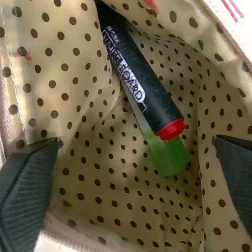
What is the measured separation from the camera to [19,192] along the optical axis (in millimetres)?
64

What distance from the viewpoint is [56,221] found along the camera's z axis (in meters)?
0.085

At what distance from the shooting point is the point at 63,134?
10.4cm

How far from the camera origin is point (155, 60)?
161 mm

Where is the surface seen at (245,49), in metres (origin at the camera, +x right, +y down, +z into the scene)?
(0.037, -0.024, 0.068)

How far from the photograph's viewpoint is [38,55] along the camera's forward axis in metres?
0.089

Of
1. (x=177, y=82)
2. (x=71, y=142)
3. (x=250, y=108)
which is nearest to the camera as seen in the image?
(x=250, y=108)

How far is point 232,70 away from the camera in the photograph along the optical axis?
74 mm

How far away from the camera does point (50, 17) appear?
91mm

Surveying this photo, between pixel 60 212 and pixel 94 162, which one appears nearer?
pixel 60 212

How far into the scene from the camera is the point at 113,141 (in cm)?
14.7

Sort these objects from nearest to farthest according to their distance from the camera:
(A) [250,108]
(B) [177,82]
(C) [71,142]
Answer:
(A) [250,108], (C) [71,142], (B) [177,82]

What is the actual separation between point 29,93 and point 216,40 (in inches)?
2.82

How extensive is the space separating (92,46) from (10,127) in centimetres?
5.5

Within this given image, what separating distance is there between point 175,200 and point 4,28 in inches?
5.38

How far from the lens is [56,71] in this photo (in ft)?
0.316

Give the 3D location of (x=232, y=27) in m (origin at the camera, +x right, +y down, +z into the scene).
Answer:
(0.033, -0.030, 0.067)

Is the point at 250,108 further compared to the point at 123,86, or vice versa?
the point at 123,86

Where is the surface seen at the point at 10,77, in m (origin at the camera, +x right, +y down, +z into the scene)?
(-0.043, -0.018, 0.081)

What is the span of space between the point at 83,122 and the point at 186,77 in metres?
0.079

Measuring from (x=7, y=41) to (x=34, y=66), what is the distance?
0.013m

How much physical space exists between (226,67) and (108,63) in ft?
0.251
